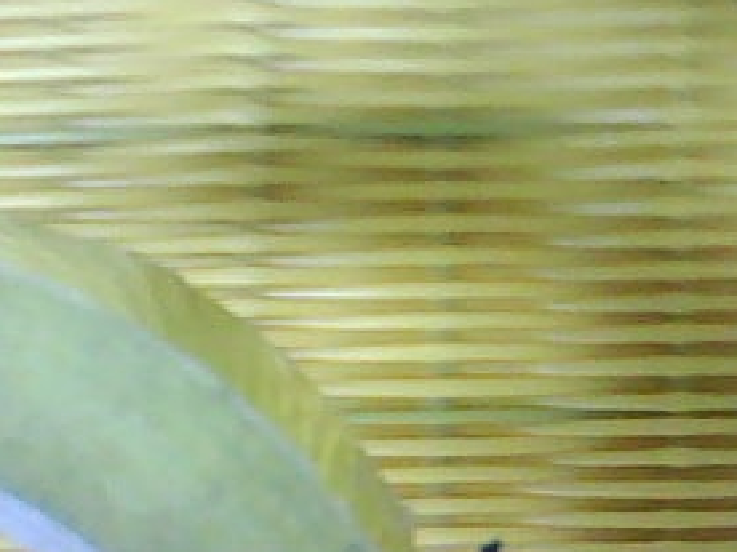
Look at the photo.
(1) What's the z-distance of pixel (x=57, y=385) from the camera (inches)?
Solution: 3.5 in.
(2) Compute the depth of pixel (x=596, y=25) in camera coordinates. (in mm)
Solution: 228 mm.
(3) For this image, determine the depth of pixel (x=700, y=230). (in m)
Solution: 0.226 m.
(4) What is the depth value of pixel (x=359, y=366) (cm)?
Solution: 22.6 cm.
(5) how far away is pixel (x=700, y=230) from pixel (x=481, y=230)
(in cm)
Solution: 3.7 cm.
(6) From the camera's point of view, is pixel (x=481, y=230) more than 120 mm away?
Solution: Yes.
